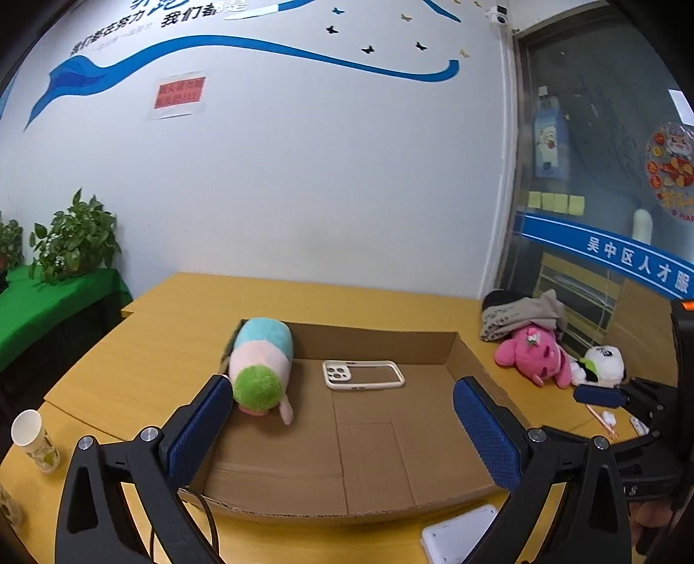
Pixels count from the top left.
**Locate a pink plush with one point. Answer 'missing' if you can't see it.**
(535, 353)

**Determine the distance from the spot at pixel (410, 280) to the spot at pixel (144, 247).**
roughly 112.8 cm

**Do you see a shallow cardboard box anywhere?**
Yep.

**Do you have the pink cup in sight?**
Nope.

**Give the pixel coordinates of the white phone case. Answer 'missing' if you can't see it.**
(361, 374)

